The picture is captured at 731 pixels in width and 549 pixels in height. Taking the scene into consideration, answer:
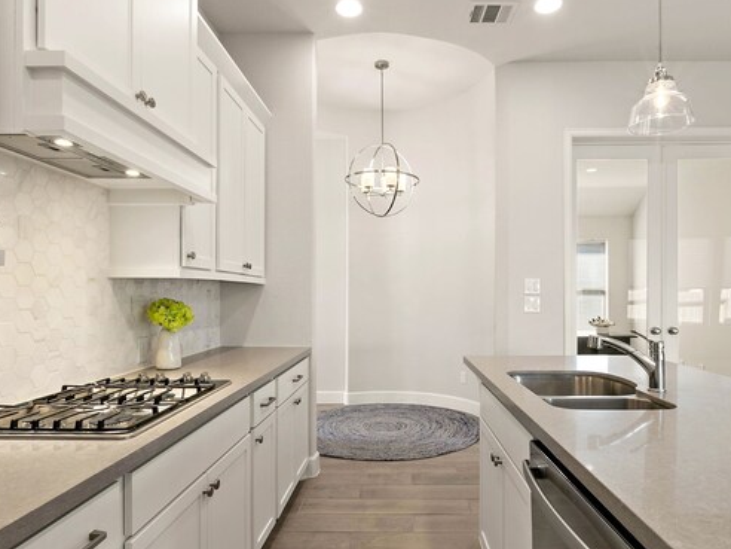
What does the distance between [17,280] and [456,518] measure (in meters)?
2.41

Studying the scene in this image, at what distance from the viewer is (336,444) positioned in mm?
4324

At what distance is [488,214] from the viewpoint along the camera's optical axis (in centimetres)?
502

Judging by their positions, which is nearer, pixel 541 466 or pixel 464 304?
pixel 541 466

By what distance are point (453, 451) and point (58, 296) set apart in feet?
10.2

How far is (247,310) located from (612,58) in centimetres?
327

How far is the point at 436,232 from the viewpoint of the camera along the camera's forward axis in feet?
18.4

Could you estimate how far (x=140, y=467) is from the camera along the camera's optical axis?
1.26m

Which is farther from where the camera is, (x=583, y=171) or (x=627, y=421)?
(x=583, y=171)

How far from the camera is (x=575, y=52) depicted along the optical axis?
13.0 feet

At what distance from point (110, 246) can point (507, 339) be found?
290cm

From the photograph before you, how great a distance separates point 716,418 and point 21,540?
1555mm

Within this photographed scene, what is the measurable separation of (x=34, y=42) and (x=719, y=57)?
448 cm

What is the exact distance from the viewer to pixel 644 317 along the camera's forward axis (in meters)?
4.16

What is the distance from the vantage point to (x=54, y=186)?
6.17ft

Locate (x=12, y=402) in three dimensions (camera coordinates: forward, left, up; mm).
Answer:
(1652, 1078, -391)

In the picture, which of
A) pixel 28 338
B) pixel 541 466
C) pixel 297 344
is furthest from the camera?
pixel 297 344

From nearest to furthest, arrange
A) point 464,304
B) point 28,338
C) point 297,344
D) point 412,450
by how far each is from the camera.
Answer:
point 28,338, point 297,344, point 412,450, point 464,304

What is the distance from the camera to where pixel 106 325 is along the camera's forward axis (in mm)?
2209

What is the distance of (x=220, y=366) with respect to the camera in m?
2.59

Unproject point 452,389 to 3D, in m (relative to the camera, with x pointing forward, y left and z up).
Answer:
(5.42, -0.88, -1.16)

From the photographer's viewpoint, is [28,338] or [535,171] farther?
[535,171]

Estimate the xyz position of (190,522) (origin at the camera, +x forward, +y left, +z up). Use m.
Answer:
(1.57, 0.51, -0.73)
